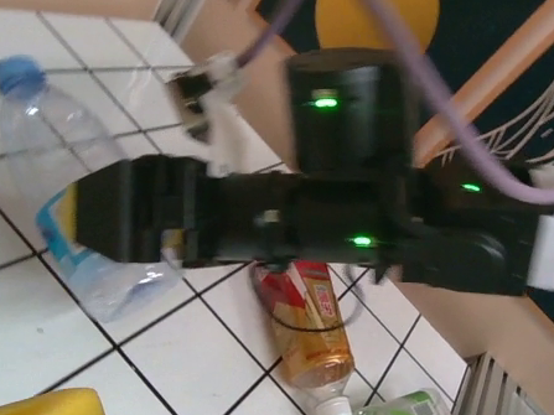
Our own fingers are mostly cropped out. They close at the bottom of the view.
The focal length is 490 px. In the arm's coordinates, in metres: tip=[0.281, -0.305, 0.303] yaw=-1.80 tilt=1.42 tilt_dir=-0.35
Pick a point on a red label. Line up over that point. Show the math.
Red label: at (307, 332)
Where the gripper would land: below the picture
Gap right in the picture ≈ 0.138 m
Gap up in the picture ≈ 0.252 m
Picture right, in the arm's axes = (cos(yaw), sin(yaw)) = (cos(-1.80), sin(-1.80)) = (-0.227, -0.974)
Picture up, in the arm's axes = (-sin(yaw), cos(yaw)) = (0.974, -0.227)
Move = gap right × picture right + gap up × picture up = 0.138 × (-0.227, -0.974) + 0.252 × (0.974, -0.227) = (0.214, -0.192) m
New position = tip + move = (0.281, -0.305) + (0.214, -0.192) = (0.495, -0.497) m
Distance to move = √(0.214² + (-0.192)²) = 0.288 m
Already lined up (within 0.02 m)? 0.288 ≥ 0.02, so no
